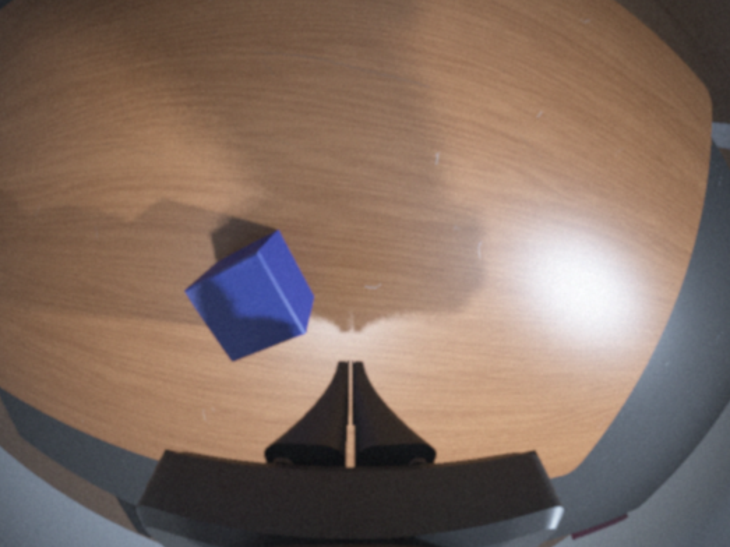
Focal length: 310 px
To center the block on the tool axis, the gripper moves 3.5 cm to the left and 3.8 cm up.
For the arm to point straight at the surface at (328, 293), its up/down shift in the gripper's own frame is 2.4 cm up.
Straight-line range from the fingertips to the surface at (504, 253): 9.2 cm.
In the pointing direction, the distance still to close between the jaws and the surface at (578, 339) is 3.1 cm.
